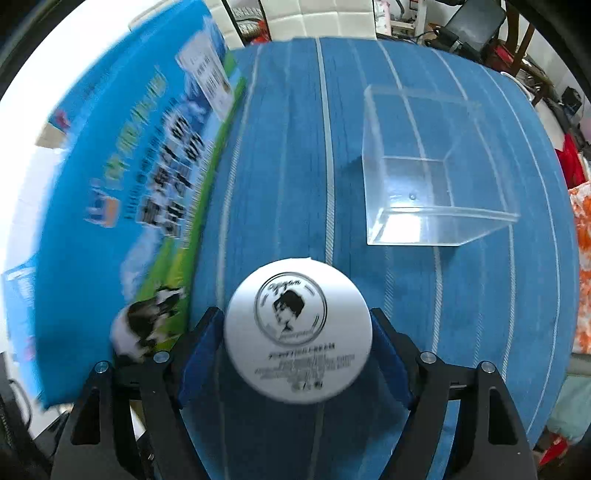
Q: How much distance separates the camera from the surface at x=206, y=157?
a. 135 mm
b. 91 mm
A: a
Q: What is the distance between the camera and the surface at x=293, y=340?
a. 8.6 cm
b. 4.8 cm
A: a
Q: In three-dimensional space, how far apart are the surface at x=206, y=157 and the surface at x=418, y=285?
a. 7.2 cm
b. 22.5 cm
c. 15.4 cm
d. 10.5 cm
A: c
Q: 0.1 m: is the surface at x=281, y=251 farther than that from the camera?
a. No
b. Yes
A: b
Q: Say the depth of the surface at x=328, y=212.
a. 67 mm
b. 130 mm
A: b
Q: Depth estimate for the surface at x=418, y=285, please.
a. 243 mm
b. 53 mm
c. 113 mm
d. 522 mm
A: c
